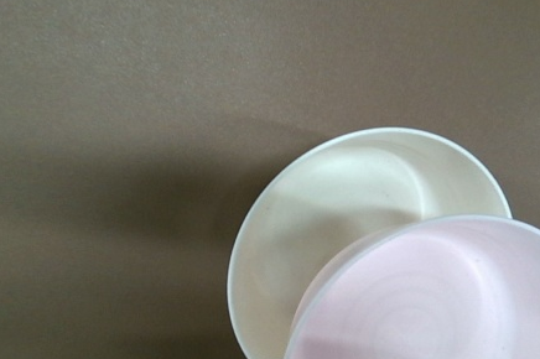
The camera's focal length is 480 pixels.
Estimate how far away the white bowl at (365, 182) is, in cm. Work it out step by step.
True span ≈ 12.9 cm
Edge pixels: (228, 296), (464, 149)
Apparent span = √((464 - 228)² + (296 - 149)²) = 278 px
Depth = focal length · true span / apparent span = 480 · 12.9 / 278 = 22.3 cm
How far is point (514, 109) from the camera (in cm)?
24.6
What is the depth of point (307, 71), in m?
0.217
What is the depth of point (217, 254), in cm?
22.4
